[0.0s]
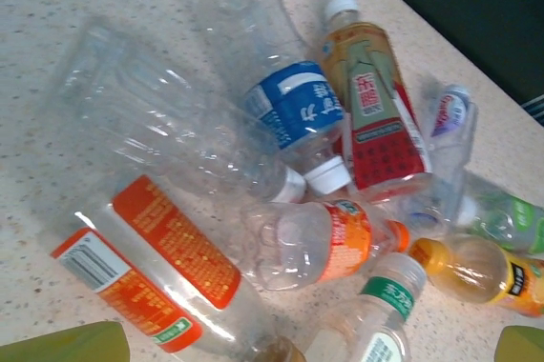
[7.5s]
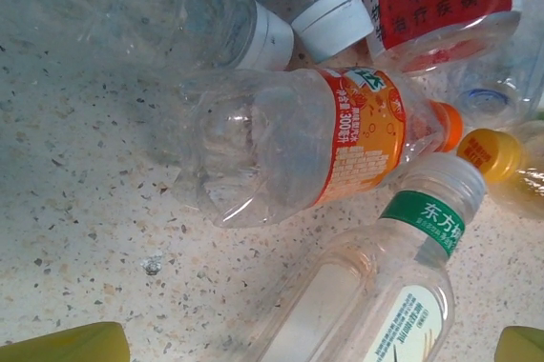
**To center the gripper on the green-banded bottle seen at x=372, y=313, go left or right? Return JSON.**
{"answer": "right"}

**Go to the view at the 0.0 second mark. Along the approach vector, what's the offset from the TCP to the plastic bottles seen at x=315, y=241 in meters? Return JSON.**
{"answer_m": 0.124}

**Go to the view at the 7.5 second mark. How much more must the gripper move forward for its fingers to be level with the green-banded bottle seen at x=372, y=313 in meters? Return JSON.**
{"answer_m": 0.043}

